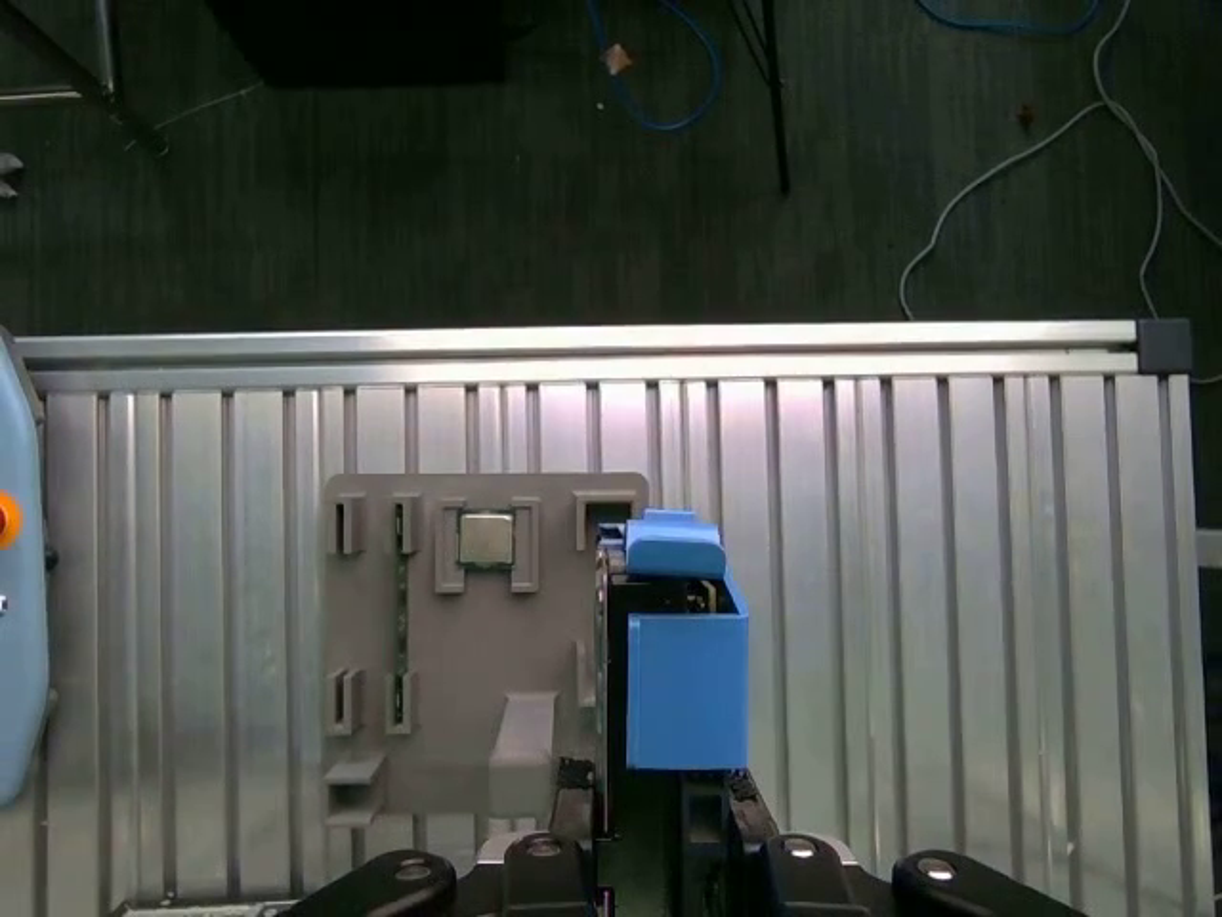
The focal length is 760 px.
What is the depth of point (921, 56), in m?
1.387
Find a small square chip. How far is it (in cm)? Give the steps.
Position in the image: (487, 541)
Edge pixels: (485, 511), (485, 568)
Span in the image = 568 − 511 = 57 px
Actual span ≈ 3.6 cm
Depth = focal length × actual span / span in the image = 760 × 3.6 / 57 = 48.0 cm
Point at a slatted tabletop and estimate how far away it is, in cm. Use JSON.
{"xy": [955, 575], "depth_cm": 50.8}
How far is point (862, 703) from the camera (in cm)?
50.1
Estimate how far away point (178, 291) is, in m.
1.287
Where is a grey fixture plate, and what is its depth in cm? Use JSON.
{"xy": [480, 652], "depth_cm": 48.1}
